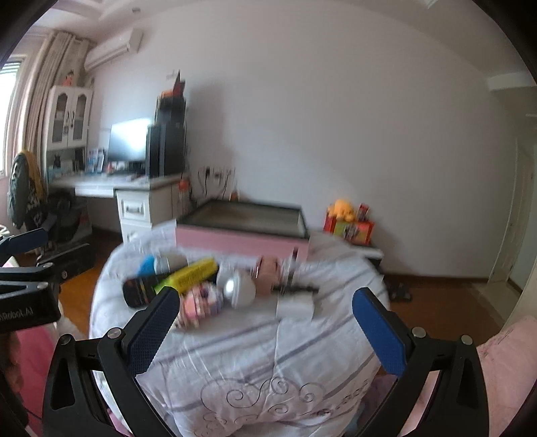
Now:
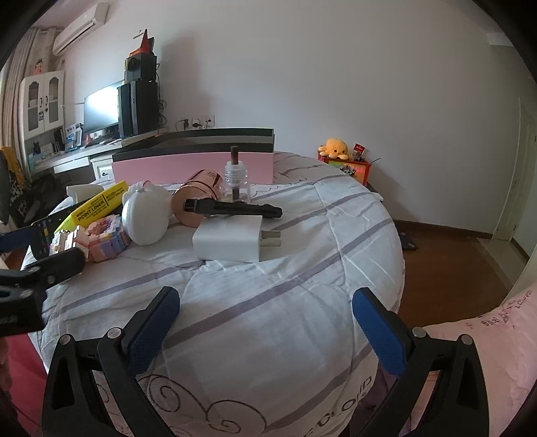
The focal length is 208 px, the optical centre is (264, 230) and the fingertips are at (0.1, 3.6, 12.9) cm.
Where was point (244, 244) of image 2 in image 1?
[305, 311]
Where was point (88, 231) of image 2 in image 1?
[195, 295]
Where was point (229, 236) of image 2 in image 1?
[296, 306]
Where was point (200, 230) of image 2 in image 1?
[279, 302]
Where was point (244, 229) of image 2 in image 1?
[304, 302]
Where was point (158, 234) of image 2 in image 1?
[249, 303]
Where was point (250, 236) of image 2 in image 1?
[309, 307]
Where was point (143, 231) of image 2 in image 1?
[243, 301]
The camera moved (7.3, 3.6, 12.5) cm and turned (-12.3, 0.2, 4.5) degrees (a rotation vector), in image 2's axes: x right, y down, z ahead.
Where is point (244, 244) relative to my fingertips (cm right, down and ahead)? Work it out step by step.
Match in image 1: (305, 311)
Lens distortion: too large to triangulate
Depth ≈ 14.4 cm
Right of the camera = (x - centre x) * depth / focal length = (244 - 264) * 14.4 / 208 = -1.4 cm
Down from the camera = (y - centre y) * depth / focal length = (244 - 230) * 14.4 / 208 = 1.0 cm
From the fingertips = (right, down, depth) - fingertips = (-1.4, 1.0, 14.4) - (0.1, 3.6, 12.9) = (-1.5, -2.6, 1.5) cm
Would the fingertips close on that exact spot? no
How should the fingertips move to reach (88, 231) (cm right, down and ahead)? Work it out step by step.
Match in image 1: (195, 295)
Lens distortion: too large to triangulate
Depth ≈ 13.8 cm
Right of the camera ≈ -16.1 cm
Down from the camera ≈ 0.1 cm
From the fingertips = (right, down, depth) - fingertips = (-16.1, 0.1, 13.8) - (0.1, 3.6, 12.9) = (-16.2, -3.5, 0.9) cm
Would the fingertips close on that exact spot? no
